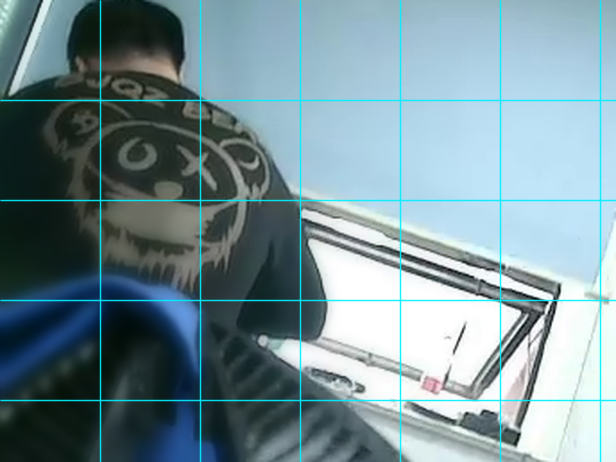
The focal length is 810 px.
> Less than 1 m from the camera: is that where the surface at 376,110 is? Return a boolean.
False
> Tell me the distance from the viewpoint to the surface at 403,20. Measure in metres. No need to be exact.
3.2
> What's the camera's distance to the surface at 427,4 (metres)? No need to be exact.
3.2
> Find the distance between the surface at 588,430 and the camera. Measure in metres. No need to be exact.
3.3
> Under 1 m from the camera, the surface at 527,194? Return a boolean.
False
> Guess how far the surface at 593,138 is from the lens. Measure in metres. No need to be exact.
3.2
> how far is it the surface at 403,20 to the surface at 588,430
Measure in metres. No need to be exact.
1.7
